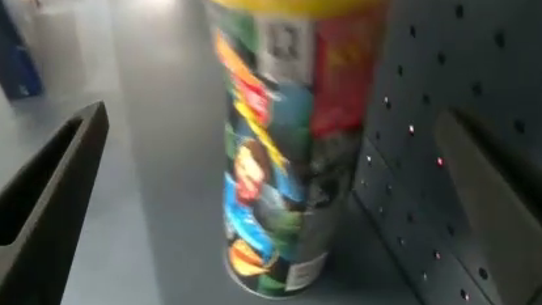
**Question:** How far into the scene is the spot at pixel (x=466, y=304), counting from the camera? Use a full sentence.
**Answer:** In this image, the depth of the spot at pixel (x=466, y=304) is roughly 9.1 inches.

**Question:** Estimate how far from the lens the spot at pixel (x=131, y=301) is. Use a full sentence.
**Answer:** In camera coordinates, the spot at pixel (x=131, y=301) has a depth of 10.9 inches.

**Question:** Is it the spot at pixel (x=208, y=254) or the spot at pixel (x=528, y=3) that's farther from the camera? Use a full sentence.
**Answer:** When the spot at pixel (x=208, y=254) and the spot at pixel (x=528, y=3) are compared by camera distance, the farther is the spot at pixel (x=208, y=254).

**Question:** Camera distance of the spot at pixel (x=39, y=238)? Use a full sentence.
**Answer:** The depth of the spot at pixel (x=39, y=238) is 3.2 inches.

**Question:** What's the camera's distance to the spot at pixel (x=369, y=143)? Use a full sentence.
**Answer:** Looking through the camera, the spot at pixel (x=369, y=143) is about 10.9 inches away.

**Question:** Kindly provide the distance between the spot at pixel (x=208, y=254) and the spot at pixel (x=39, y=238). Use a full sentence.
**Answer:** The distance of the spot at pixel (x=208, y=254) from the spot at pixel (x=39, y=238) is about 9.0 inches.

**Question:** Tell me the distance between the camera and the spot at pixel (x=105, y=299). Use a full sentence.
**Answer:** In camera coordinates, the spot at pixel (x=105, y=299) has a depth of 10.9 inches.

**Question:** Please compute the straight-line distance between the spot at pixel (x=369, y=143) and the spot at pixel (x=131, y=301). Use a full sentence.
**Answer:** The 3D distance between the spot at pixel (x=369, y=143) and the spot at pixel (x=131, y=301) comes to 7.2 inches.

